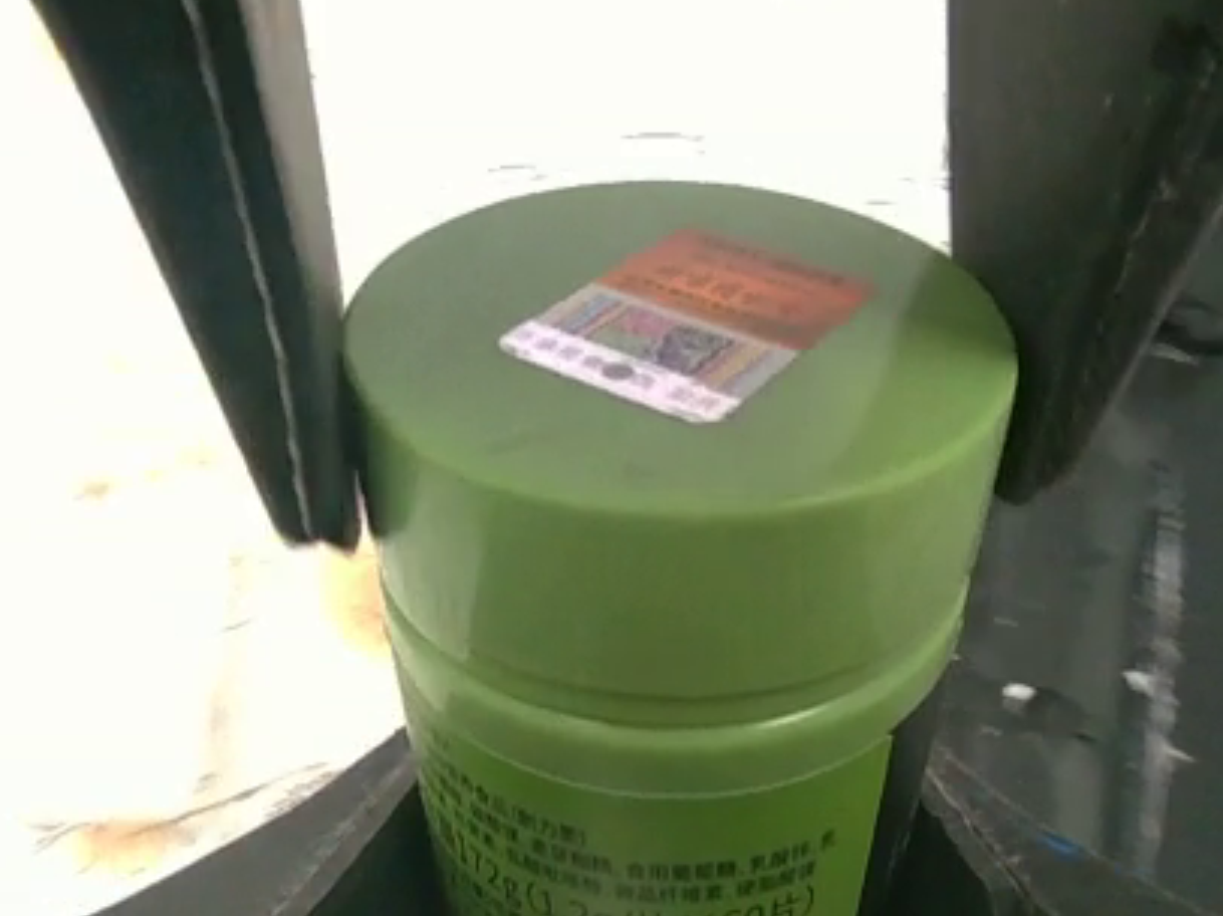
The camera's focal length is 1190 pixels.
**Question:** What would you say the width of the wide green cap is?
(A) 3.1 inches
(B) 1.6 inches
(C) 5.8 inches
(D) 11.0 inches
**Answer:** (B) 1.6 inches

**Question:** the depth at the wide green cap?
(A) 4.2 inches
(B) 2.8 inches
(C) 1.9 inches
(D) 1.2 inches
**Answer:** (B) 2.8 inches

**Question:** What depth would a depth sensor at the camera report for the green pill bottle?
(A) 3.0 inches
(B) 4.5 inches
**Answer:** (A) 3.0 inches

